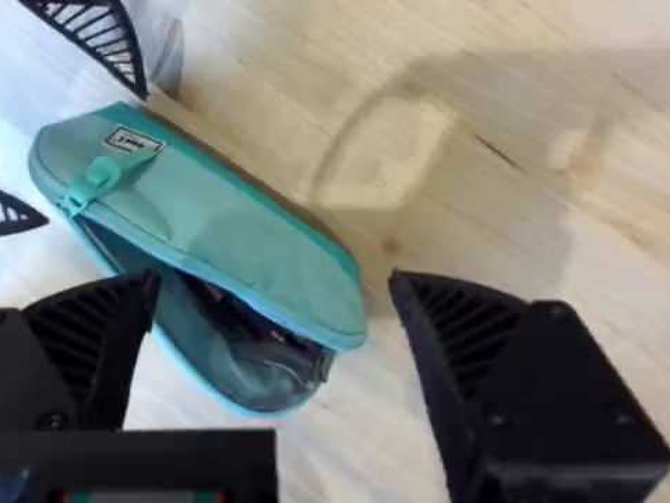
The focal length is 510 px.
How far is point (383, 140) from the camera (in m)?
0.319
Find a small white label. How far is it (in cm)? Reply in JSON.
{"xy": [126, 140], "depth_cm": 32.0}
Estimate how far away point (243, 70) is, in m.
0.332
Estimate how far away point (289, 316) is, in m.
0.274
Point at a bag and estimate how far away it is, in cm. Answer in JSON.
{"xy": [175, 238], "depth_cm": 27.9}
